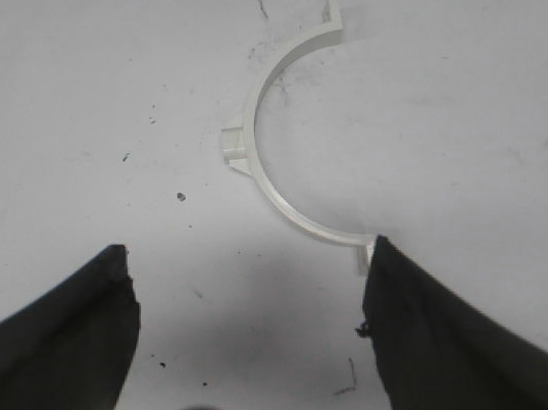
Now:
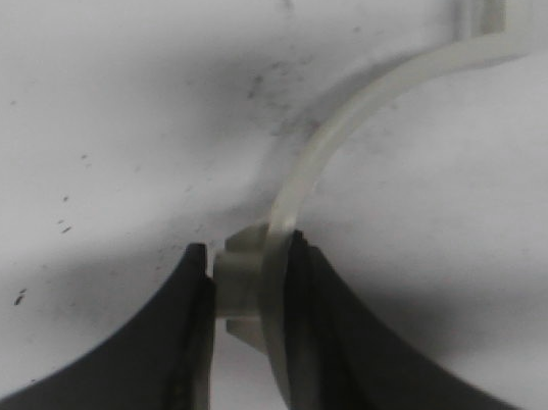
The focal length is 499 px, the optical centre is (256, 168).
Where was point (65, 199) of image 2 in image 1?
[153, 106]
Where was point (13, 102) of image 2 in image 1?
[131, 60]
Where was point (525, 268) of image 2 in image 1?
[394, 142]
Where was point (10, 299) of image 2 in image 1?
[120, 158]
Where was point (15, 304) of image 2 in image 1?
[123, 161]
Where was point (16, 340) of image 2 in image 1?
[122, 180]
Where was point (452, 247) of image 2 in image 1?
[354, 131]
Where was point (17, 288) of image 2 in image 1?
[124, 152]
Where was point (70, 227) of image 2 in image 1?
[155, 121]
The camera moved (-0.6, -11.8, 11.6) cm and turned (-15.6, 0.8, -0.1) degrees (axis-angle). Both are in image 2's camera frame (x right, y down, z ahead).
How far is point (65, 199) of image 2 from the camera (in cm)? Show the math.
In image 1: (153, 106)
Lens distortion: small
With the camera's turn undone = (153, 106) rotated by (15.6, -0.8, 0.1) degrees = (138, -41)
Shift in y = -41 − 199 = -240 px
Pixels from centre = -41 − 168 = -209 px
Depth = (focal length × move down − pixels from centre × move ahead) ÷ shift = (499 × (-11.8) − (-209) × 11.6) ÷ (-240) = (-5888.2 − (-2424.4)) ÷ (-240) = -3463.8 ÷ (-240) = 14.4 cm
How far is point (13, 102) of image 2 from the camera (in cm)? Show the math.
In image 1: (131, 60)
Lens distortion: small
With the camera's turn undone = (131, 60) rotated by (15.6, -0.8, 0.1) degrees = (110, -96)
Shift in y = -96 − 102 = -198 px
Pixels from centre = -96 − 168 = -264 px
Depth = (focal length × move down − pixels from centre × move ahead) ÷ shift = (499 × (-11.8) − (-264) × 11.6) ÷ (-198) = (-5888.2 − (-3062.4)) ÷ (-198) = -2825.8 ÷ (-198) = 14.3 cm
